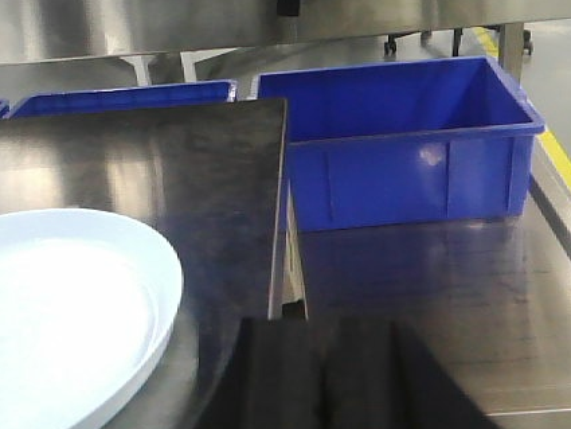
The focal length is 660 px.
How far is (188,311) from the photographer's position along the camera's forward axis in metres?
0.33

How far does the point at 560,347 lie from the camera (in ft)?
2.76

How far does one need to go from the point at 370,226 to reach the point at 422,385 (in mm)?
1060

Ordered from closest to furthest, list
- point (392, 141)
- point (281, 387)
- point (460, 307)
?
point (281, 387) < point (460, 307) < point (392, 141)

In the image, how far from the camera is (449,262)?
3.373ft

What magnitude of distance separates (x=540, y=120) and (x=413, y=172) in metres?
0.21

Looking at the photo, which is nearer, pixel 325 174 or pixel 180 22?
pixel 180 22

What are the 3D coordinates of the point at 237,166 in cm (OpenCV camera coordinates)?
(-3.2, -3.3, 45.2)

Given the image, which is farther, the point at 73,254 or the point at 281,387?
the point at 73,254

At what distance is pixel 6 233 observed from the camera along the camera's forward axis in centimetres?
37.7

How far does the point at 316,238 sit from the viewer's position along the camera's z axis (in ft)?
3.73

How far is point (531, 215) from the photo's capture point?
1108 millimetres

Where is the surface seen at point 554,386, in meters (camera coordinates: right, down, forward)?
(0.309, 0.197, 0.765)

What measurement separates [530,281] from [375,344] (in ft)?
3.04

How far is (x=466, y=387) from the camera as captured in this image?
810 mm

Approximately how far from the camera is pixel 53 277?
35.4 cm

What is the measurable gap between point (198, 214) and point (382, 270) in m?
0.67

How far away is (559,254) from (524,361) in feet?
0.81

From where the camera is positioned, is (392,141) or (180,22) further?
(392,141)

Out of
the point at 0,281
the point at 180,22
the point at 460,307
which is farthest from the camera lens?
the point at 460,307

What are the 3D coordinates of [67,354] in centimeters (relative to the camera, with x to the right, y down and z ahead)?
(-9.5, 6.1, 30.5)

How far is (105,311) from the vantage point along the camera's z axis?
328 millimetres

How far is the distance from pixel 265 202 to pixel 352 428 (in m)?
0.32
